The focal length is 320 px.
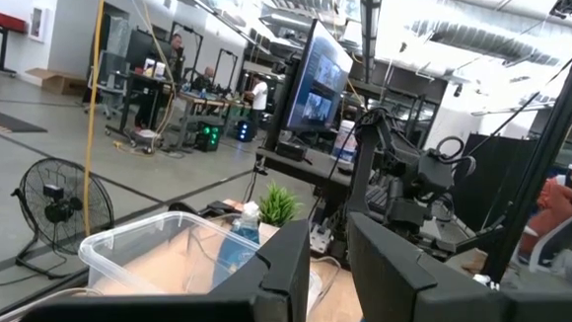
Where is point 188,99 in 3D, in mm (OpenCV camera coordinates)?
(-1511, -959, 5035)

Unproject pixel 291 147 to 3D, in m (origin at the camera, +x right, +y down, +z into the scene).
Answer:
(0.024, -0.056, 1.355)

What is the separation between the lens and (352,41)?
16.612ft

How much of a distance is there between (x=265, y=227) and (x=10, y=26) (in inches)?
281.99

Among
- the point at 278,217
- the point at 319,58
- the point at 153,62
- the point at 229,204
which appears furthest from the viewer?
the point at 153,62

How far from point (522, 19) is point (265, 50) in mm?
3792

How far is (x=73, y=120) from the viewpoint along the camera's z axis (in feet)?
15.855

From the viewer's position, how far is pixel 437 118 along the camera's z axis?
5.077 meters

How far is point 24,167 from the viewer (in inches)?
115.95

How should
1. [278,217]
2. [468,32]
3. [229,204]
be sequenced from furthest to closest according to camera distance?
[468,32] > [229,204] > [278,217]

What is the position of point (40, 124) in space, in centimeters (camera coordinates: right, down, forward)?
(-314.9, -46.2, 416.7)

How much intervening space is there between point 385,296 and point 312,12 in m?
5.174

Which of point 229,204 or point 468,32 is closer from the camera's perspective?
point 229,204

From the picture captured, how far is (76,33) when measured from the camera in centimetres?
577.3

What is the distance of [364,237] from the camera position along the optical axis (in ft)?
0.278

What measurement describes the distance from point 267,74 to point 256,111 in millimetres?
689

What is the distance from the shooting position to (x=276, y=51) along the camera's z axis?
5.783 meters

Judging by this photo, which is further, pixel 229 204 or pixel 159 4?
pixel 159 4

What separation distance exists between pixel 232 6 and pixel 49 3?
306.3 cm

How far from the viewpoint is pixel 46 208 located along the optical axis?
5.641 feet

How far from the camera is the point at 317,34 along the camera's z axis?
1243 millimetres

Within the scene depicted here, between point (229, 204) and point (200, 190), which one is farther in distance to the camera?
point (200, 190)

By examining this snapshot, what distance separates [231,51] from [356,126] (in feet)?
17.516
